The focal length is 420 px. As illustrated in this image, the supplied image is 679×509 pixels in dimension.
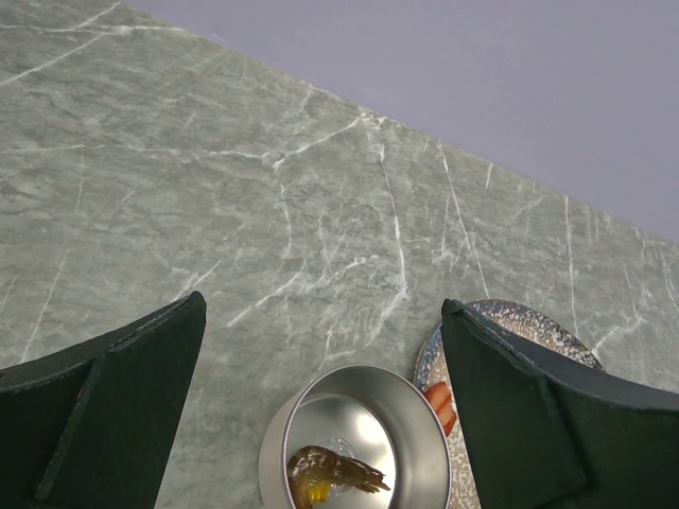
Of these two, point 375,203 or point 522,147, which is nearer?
point 375,203

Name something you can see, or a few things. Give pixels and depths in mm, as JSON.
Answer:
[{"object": "tin", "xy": [355, 439], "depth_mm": 309}]

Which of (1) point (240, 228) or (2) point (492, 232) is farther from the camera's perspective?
(2) point (492, 232)

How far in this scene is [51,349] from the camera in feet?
0.869

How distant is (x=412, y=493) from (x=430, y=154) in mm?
405

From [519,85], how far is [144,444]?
562mm

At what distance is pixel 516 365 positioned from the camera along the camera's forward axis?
87mm

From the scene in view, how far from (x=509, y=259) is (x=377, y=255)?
19.4cm

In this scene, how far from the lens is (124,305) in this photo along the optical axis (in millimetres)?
297

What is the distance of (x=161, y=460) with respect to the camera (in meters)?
0.116

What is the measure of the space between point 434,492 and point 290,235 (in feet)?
0.778

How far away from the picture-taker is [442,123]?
22.25 inches

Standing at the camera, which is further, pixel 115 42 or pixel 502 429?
pixel 115 42

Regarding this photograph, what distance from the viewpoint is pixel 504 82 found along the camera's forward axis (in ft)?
1.687

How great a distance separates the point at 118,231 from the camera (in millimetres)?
322

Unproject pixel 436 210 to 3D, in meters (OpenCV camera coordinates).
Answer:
(0.118, -0.056, 0.497)

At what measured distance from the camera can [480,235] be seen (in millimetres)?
508

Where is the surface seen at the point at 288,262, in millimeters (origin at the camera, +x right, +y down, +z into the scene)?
(-45, 5, 373)
